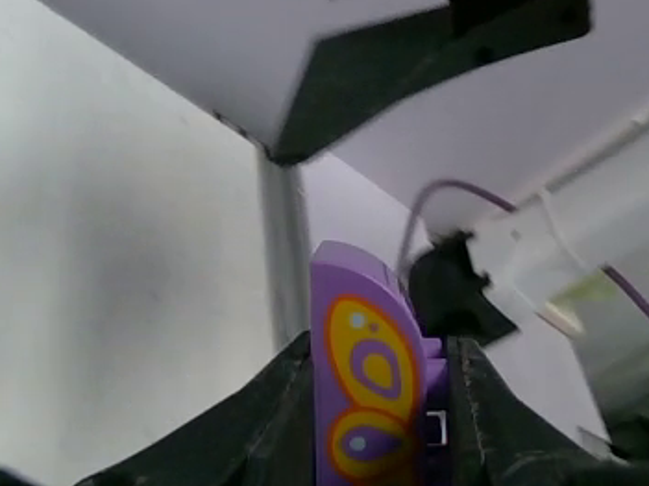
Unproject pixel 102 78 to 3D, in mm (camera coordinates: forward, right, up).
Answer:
(578, -166, 124)

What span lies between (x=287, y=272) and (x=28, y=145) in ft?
0.731

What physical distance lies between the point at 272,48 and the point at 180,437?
640 millimetres

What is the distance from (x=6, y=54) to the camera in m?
0.511

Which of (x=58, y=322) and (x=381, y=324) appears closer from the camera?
(x=381, y=324)

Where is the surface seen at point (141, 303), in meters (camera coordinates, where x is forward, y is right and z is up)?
(0.471, -0.113, -0.039)

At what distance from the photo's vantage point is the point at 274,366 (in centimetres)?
12.1

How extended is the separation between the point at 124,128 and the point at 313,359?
1.553ft

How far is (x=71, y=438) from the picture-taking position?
0.380m

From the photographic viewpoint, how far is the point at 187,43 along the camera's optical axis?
686mm

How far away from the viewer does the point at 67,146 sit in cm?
50.2

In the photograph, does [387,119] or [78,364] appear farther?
[387,119]

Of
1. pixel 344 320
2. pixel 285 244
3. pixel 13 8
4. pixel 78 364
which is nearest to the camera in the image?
pixel 344 320

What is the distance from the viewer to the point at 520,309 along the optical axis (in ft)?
1.641

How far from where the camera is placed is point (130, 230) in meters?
0.503

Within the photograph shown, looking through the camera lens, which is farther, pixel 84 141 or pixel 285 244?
pixel 285 244

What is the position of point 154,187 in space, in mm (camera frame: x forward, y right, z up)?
(547, -122, 40)

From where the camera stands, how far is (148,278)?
0.489 m

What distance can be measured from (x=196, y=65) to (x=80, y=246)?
0.297 meters

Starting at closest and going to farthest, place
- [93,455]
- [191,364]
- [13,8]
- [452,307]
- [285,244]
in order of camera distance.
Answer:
[93,455] → [191,364] → [452,307] → [13,8] → [285,244]

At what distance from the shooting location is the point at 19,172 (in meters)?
0.458

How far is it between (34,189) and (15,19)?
0.152 metres

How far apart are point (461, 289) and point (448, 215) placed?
16.88 inches
